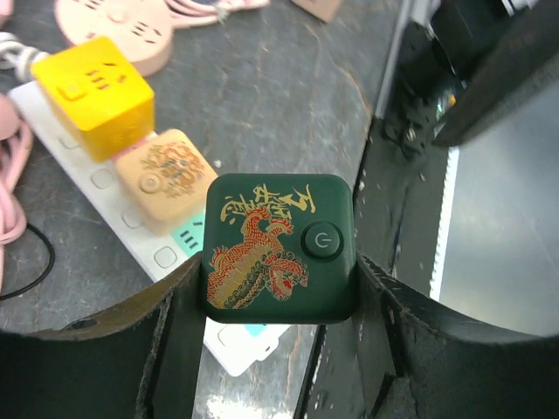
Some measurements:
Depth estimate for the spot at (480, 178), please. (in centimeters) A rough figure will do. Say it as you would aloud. Forty-six centimetres
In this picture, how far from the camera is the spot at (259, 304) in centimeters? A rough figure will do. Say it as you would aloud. Twelve centimetres
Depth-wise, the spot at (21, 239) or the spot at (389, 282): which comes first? The spot at (389, 282)
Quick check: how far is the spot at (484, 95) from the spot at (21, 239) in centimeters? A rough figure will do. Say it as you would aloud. Thirty-three centimetres
